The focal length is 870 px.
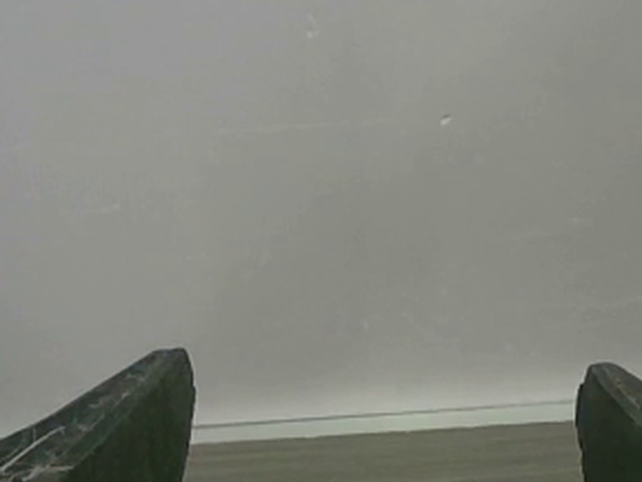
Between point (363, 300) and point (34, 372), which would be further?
point (34, 372)

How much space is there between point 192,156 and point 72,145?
6.4 centimetres

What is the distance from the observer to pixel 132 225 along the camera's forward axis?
52.0cm

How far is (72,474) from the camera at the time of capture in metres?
0.097

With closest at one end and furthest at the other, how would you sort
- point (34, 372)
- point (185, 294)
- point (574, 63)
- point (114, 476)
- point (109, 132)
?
1. point (114, 476)
2. point (574, 63)
3. point (109, 132)
4. point (185, 294)
5. point (34, 372)

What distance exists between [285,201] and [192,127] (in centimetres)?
6.9

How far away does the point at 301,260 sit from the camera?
536 millimetres

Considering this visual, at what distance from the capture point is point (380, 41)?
444mm

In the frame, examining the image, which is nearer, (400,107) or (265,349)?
(400,107)

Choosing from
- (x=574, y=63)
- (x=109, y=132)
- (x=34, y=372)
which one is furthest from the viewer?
(x=34, y=372)

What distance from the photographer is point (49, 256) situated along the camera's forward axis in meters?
0.536

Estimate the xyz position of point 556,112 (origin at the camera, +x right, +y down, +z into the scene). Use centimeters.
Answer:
(12.9, -7.0, 46.7)

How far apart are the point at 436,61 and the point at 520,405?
0.275 m

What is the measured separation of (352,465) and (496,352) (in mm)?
124

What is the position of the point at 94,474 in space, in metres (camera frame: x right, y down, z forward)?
(-0.026, 0.028, 0.104)

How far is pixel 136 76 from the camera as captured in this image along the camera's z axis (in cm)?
45.9

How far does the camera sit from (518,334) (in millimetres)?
576

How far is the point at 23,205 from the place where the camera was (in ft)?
1.679

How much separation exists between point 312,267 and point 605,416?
41.6cm

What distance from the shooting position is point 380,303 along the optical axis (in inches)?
21.95

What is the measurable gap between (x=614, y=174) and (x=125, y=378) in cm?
41.5

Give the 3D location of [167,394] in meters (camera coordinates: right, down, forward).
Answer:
(-0.024, 0.024, 0.138)
